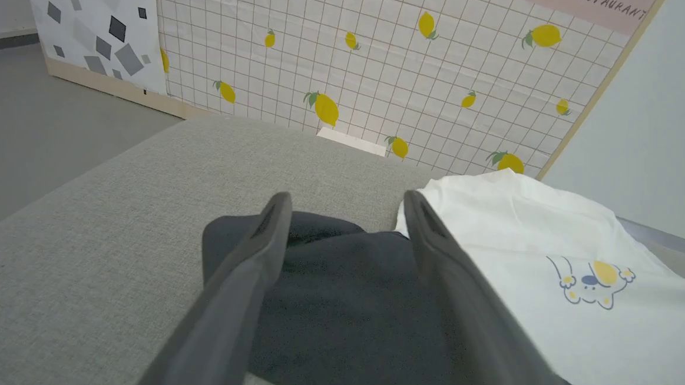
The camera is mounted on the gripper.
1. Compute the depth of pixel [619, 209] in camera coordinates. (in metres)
1.069
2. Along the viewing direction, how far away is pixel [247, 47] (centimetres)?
84.2
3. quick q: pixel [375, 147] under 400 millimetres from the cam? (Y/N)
N.
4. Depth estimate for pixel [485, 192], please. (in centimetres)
33.5
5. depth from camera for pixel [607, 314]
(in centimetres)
23.9
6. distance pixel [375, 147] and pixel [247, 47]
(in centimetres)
49.2
